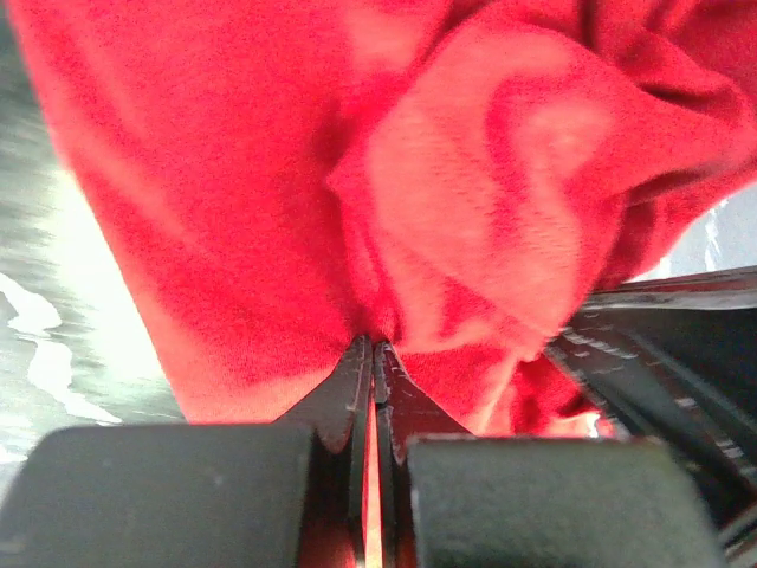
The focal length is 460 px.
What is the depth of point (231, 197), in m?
0.10
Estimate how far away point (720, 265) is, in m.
0.19
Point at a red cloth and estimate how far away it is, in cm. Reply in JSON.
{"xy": [309, 174], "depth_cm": 11.0}
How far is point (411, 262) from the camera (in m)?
0.11
